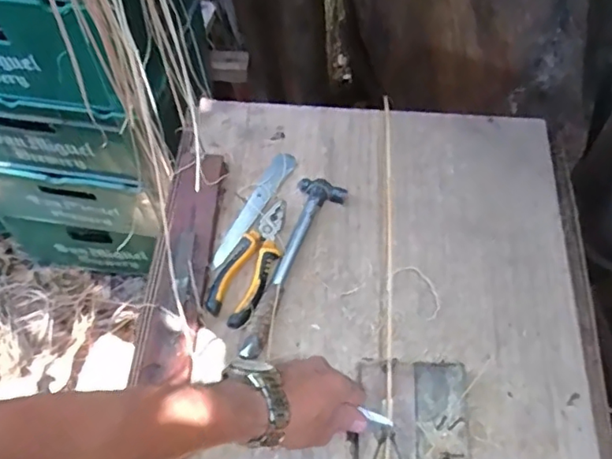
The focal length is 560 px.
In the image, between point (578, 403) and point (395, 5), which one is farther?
point (395, 5)

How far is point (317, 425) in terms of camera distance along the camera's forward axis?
0.489 m

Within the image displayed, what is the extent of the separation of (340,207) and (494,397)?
0.275 metres

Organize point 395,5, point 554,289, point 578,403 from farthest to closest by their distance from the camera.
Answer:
point 395,5
point 554,289
point 578,403

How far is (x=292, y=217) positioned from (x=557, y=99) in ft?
1.496

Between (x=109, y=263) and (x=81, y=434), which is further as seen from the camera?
(x=109, y=263)

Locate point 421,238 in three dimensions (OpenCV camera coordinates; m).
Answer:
(0.138, 0.011, 0.675)

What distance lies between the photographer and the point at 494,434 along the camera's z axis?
56.7 cm

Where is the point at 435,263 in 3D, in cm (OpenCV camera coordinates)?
(15.1, 3.9, 65.5)

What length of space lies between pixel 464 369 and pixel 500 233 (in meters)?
0.175

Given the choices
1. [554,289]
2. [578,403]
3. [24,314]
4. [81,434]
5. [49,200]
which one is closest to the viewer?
[81,434]

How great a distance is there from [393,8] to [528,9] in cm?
21.0

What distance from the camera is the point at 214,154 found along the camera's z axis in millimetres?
704

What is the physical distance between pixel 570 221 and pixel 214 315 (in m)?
0.459

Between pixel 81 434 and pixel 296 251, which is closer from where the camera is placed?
pixel 81 434

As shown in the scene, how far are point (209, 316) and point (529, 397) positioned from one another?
0.350 metres

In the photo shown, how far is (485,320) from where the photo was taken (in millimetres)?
621

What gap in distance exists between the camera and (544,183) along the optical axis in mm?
699

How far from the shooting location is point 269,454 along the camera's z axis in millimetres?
559

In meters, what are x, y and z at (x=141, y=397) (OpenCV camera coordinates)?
(-0.117, 0.120, 0.403)

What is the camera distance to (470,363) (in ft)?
1.963

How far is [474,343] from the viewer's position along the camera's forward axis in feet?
1.998

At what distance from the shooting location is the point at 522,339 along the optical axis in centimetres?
61.7
